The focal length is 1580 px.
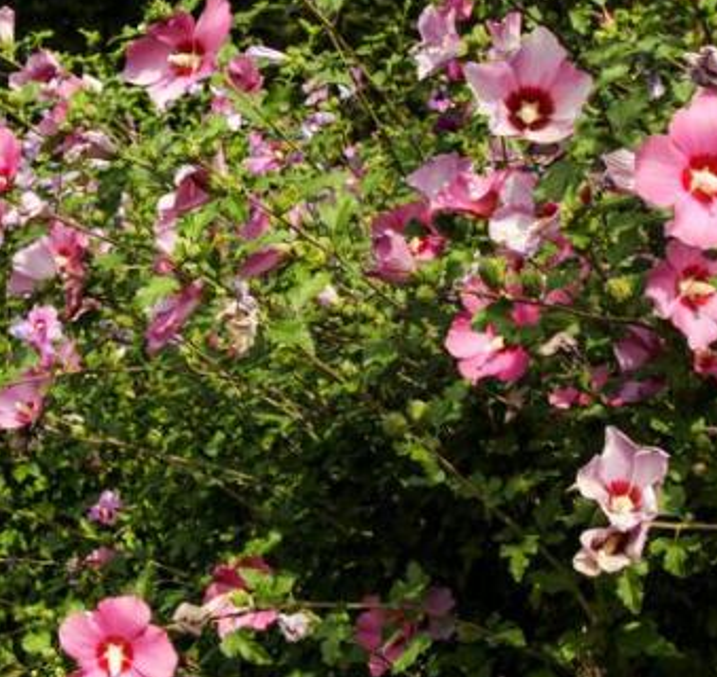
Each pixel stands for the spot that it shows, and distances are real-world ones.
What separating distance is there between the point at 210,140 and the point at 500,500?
0.62 meters

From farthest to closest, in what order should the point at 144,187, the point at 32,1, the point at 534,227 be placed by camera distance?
the point at 32,1 → the point at 144,187 → the point at 534,227

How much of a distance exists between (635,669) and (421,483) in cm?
35

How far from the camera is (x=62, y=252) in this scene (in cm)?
226

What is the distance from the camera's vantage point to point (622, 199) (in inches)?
67.7

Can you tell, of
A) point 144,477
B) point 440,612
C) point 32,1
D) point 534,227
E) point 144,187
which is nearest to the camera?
point 534,227

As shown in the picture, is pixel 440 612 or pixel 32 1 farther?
pixel 32 1

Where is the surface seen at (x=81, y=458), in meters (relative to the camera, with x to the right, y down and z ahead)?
(-0.56, 0.24, 3.21)

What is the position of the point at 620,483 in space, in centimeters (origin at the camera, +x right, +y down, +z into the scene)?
(27, 15, 162)

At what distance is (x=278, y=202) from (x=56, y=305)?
4.52 feet

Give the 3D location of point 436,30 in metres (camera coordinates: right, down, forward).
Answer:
(0.10, -0.40, 2.05)

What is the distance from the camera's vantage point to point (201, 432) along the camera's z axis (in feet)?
8.90

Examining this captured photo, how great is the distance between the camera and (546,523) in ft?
6.13

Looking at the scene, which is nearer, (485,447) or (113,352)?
(485,447)

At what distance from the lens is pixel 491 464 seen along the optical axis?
2059 millimetres

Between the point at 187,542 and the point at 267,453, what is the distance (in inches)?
7.5

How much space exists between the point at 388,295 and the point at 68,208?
2.68 feet

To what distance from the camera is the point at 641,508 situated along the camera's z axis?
5.20ft

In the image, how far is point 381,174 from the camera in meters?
2.22

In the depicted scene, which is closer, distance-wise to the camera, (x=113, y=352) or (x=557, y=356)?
(x=557, y=356)

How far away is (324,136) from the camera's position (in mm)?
2823

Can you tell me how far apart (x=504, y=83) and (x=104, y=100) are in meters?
1.06

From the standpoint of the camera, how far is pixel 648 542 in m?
1.75
